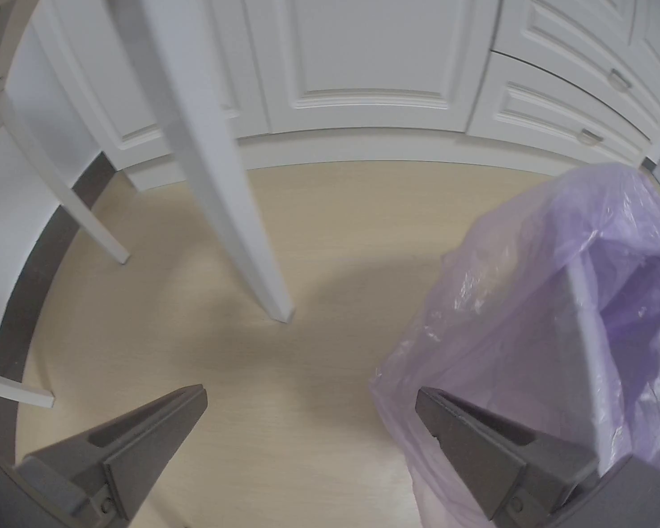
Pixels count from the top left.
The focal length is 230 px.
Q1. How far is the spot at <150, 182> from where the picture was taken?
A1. 19 in

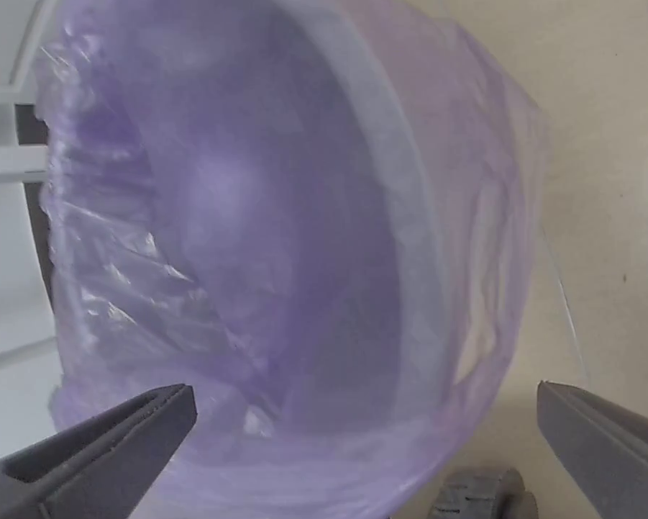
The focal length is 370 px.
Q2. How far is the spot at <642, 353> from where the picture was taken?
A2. 9 in

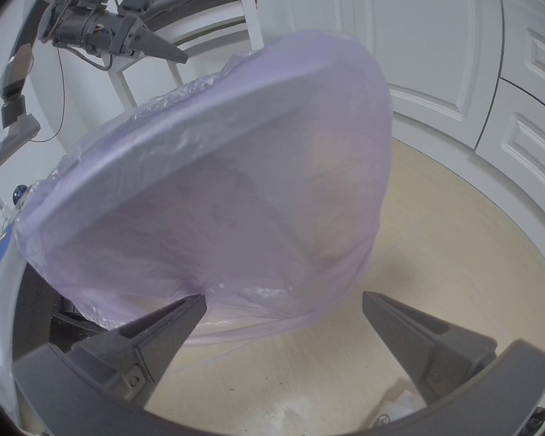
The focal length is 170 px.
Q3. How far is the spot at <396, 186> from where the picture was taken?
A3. 12 in

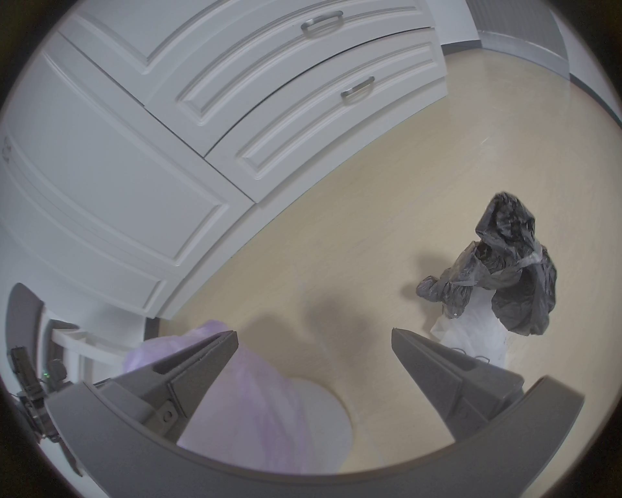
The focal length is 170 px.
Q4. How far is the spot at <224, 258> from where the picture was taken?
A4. 21 in

